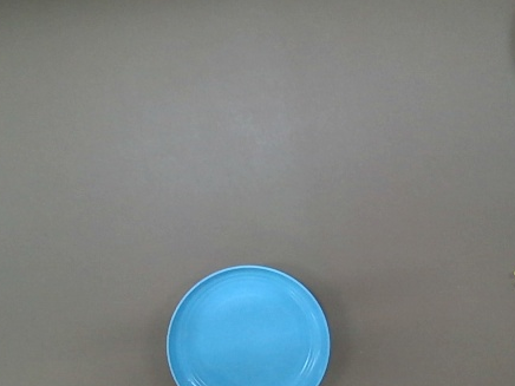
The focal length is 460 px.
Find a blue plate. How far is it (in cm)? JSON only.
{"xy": [248, 331], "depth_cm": 57.3}
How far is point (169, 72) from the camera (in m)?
0.555
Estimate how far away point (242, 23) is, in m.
0.555
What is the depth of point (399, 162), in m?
0.573
